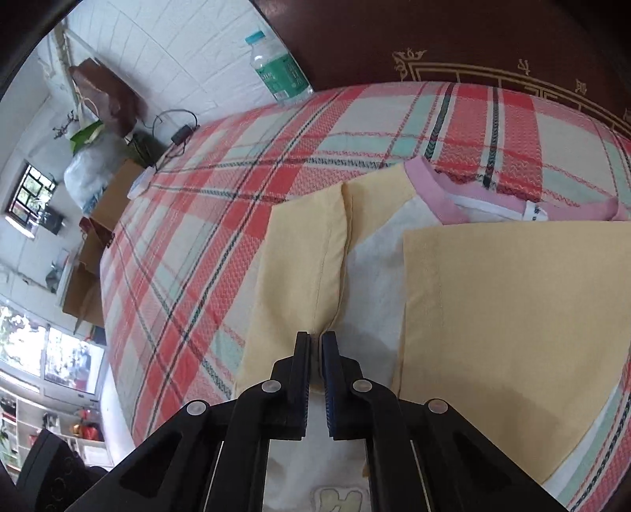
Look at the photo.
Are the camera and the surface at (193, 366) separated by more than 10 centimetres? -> Yes
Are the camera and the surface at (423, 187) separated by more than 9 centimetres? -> Yes
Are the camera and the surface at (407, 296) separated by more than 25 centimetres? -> No
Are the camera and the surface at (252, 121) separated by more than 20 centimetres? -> Yes
